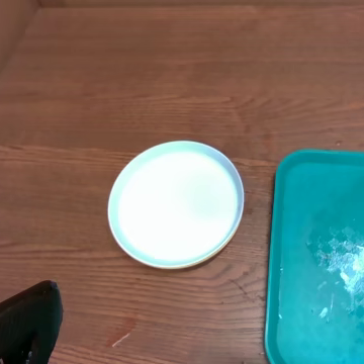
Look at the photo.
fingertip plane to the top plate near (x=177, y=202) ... 33 centimetres
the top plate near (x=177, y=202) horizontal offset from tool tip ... left: 6 centimetres
